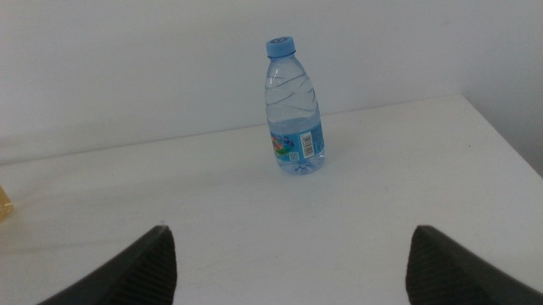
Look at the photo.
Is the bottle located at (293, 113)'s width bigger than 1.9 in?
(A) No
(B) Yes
B
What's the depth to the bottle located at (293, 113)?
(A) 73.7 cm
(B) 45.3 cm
B
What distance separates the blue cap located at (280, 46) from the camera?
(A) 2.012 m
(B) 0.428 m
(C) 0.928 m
B
